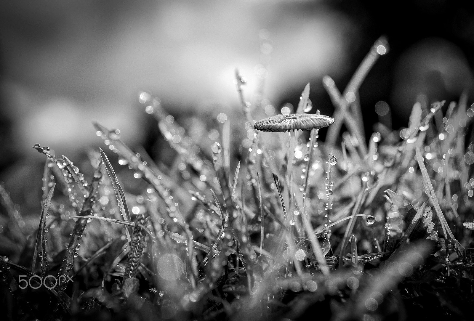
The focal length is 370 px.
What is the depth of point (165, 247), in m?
0.088
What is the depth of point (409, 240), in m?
0.091
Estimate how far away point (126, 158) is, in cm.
9.7
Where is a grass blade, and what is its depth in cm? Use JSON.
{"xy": [79, 227], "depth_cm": 9.3}
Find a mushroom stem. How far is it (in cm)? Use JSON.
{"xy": [291, 166], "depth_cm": 9.7}
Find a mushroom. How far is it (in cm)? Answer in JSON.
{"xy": [292, 128], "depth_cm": 8.4}
